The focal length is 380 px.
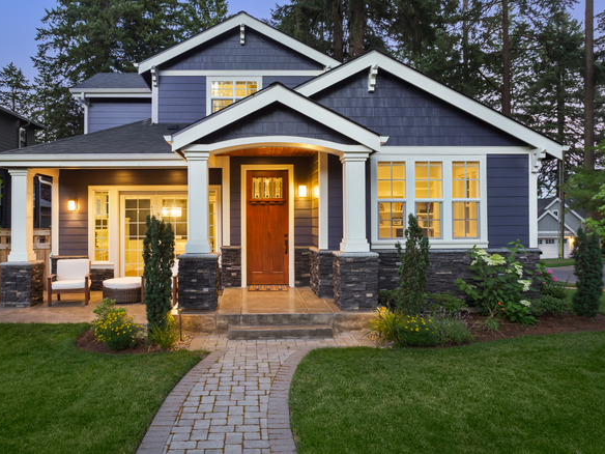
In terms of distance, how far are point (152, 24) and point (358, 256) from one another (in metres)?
18.2

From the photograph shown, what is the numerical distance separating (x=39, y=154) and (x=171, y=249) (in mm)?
4089

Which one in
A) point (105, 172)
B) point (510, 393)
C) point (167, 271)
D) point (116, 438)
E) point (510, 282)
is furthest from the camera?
point (105, 172)

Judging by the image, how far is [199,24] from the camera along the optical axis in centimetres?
1871

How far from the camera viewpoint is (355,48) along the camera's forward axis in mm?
13013

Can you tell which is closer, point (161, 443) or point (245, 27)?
point (161, 443)

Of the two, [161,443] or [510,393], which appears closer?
[161,443]

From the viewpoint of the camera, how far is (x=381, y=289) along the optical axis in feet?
22.9

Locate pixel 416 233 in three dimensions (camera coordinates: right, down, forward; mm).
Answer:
(1599, 94, 5371)

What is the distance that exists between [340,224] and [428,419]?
168 inches

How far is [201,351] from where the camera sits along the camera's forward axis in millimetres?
4919

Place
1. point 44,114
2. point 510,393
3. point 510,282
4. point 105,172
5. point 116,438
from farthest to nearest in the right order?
point 44,114
point 105,172
point 510,282
point 510,393
point 116,438

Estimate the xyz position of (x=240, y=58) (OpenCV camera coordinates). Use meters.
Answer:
(-1.52, -4.12, 9.21)

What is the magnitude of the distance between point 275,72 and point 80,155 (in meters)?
4.83

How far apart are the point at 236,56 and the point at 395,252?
6.08 m

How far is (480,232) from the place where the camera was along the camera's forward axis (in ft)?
24.1

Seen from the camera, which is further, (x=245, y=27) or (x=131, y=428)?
(x=245, y=27)

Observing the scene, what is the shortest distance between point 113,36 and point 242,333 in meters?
18.1

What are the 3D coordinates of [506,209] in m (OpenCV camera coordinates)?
(3.89, -0.33, 7.40)

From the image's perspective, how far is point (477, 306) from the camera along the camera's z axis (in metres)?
6.93

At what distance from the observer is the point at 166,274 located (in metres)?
5.03

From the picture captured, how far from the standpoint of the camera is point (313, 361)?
4586 mm

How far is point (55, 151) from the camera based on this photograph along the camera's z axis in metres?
7.14
